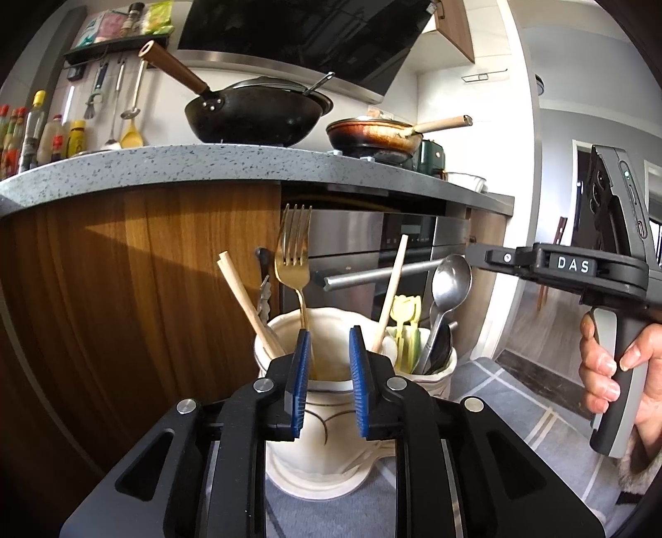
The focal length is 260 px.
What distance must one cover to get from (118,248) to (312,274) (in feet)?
0.954

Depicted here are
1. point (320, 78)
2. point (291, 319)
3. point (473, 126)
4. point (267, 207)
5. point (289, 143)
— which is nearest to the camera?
point (291, 319)

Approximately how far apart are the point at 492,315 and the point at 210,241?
3.912 ft

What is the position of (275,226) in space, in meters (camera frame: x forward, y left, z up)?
(0.347, 0.078, 0.065)

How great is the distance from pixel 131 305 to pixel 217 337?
0.135 meters

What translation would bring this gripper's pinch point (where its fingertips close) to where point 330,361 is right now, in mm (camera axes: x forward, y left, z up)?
(44, 0, -28)

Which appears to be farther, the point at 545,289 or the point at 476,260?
the point at 545,289

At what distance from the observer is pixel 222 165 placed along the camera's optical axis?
0.254 metres

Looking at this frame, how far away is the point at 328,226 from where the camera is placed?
1.307 feet

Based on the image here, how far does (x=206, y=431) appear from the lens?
0.203 feet

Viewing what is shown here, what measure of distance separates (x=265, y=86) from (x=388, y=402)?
0.536 m

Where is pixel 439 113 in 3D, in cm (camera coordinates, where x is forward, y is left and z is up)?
(106.2, -57.1, 84.3)

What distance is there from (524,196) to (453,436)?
1.155 m

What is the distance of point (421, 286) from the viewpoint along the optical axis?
0.608 m

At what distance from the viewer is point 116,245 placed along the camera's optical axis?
0.736ft

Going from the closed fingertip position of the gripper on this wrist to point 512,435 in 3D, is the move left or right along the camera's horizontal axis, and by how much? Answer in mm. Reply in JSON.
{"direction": "right", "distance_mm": 53}

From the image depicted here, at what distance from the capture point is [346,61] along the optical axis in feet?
2.414

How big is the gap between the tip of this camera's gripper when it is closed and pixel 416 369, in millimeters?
116

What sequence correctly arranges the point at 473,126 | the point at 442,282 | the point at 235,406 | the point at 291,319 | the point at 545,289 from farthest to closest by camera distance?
the point at 545,289, the point at 473,126, the point at 442,282, the point at 291,319, the point at 235,406

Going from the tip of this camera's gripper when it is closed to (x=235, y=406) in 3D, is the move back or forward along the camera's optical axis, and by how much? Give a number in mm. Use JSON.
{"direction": "back", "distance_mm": 63}

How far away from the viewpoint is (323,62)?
714 mm

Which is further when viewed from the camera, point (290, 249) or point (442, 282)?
point (442, 282)

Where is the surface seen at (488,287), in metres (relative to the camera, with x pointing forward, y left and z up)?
(0.959, -0.686, -0.058)

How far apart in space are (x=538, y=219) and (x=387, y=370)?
135.2cm

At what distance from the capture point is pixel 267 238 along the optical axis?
1.133ft

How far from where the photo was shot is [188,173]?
234mm

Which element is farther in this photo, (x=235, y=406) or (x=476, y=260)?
(x=476, y=260)
